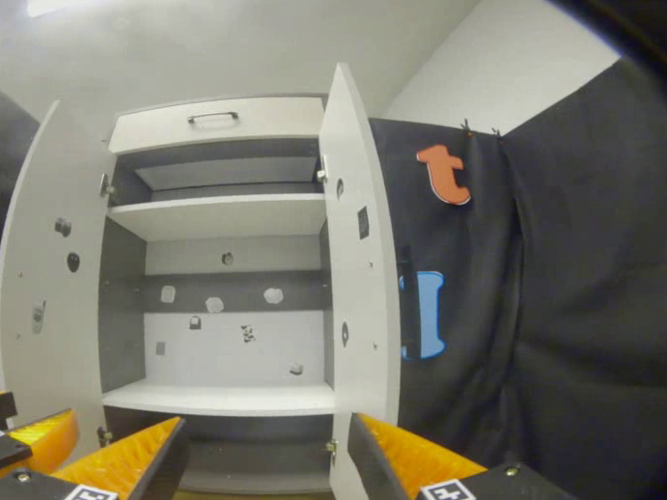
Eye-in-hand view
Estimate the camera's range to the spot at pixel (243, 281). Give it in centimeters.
83.5
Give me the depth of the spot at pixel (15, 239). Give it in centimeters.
24.7
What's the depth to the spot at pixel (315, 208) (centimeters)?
65.0
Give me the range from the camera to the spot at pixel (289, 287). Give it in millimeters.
844
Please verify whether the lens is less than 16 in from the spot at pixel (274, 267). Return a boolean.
false
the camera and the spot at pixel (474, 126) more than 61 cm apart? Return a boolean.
true
